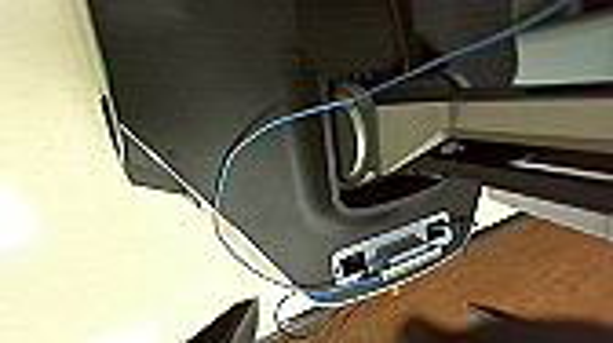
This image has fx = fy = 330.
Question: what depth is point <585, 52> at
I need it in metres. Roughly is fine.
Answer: about 0.73 metres

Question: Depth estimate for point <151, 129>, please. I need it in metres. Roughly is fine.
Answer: about 0.36 metres

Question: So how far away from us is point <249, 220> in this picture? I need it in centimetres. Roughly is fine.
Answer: about 41 centimetres

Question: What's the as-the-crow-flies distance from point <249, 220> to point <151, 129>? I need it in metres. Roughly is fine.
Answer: about 0.15 metres

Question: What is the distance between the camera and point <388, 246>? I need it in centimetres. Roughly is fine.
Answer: about 49 centimetres

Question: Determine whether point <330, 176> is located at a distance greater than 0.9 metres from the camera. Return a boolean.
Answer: false

